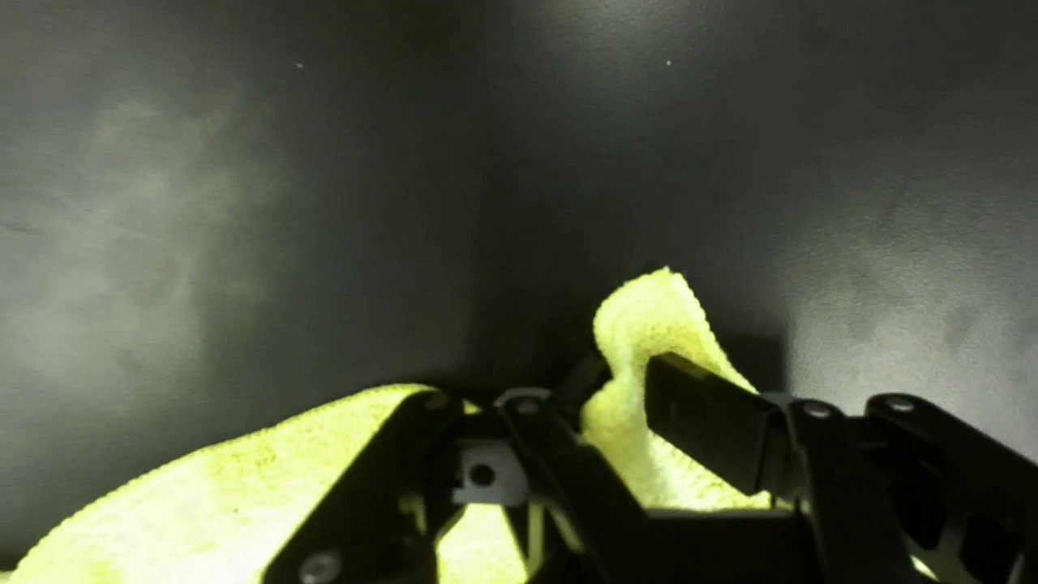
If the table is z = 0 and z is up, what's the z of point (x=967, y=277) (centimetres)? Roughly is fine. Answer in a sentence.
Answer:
It's 0 cm up.
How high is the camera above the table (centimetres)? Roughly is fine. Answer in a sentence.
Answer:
It's 17 cm up.
